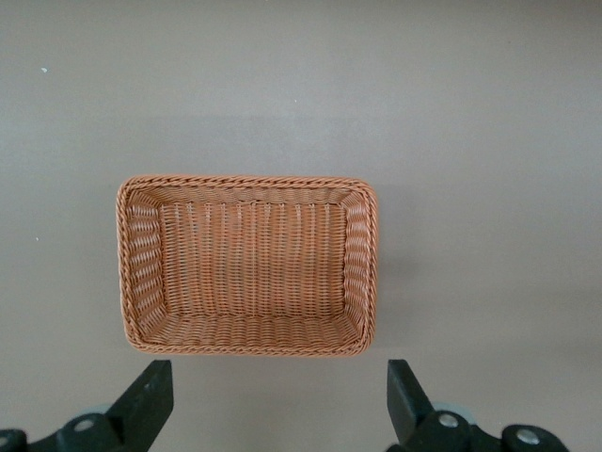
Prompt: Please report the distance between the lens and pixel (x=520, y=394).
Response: 56.3 cm

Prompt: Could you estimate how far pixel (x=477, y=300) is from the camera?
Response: 54.8 cm

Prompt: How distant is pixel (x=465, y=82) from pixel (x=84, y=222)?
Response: 58.8 cm

